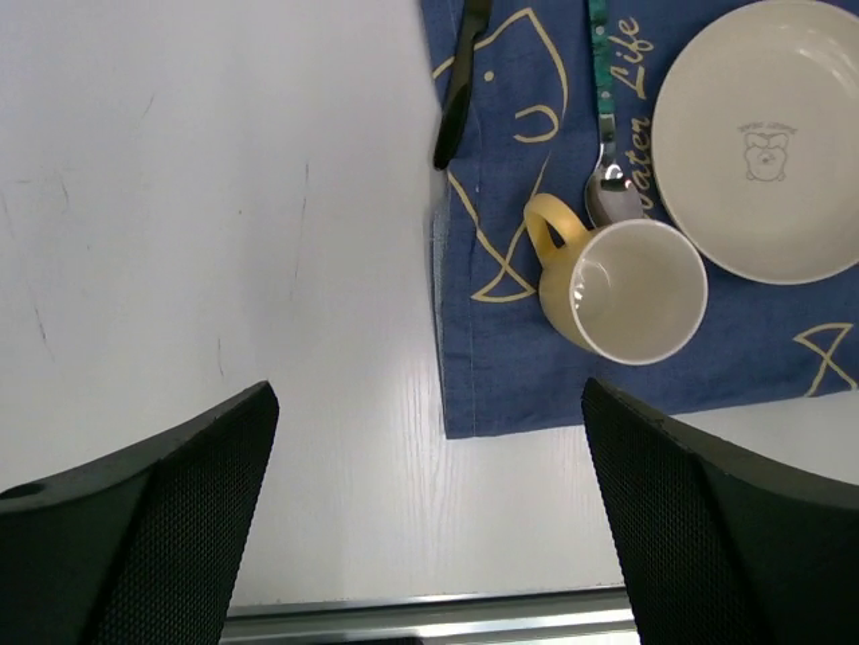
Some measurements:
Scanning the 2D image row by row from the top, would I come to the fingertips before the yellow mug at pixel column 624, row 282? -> No.
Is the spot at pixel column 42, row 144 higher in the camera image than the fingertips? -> Yes.
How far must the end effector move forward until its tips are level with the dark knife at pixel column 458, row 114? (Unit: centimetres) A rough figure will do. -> Still 27 centimetres.
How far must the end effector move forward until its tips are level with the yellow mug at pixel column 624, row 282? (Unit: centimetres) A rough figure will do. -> Still 16 centimetres.
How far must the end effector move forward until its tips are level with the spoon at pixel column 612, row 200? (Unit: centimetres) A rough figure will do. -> Still 22 centimetres.
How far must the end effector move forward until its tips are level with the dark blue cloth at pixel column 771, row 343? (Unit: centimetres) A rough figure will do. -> Still 16 centimetres.
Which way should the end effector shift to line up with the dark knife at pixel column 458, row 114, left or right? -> That's right.
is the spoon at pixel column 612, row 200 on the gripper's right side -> yes
